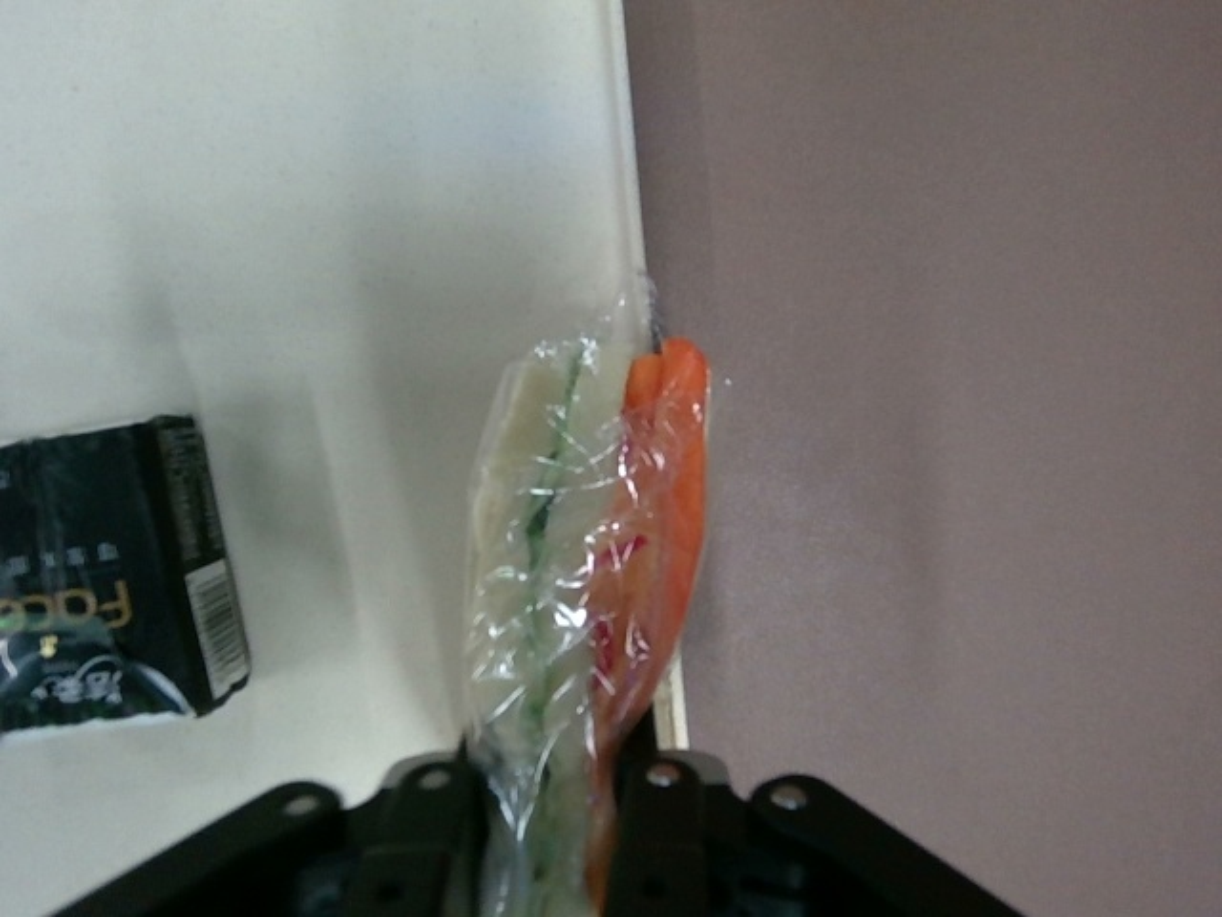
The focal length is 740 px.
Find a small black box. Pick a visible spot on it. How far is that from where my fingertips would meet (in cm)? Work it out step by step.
Where the fingertips would meet: at (573, 712), depth ≈ 15.5 cm
Small black box: at (121, 619), depth ≈ 16.8 cm
Ahead = object depth − fingertip depth = 16.8 − 15.5 = 1.3 cm
Right of the fingertips ≈ -10.5 cm
Down from the fingertips ≈ -1.6 cm
Straight-line distance = √(ahead² + right² + down²) = √(1.3² + (-10.5)² + (-1.6)²) = 10.7 cm
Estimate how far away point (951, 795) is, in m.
0.21
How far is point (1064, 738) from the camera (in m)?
0.21
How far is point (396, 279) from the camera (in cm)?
19.2
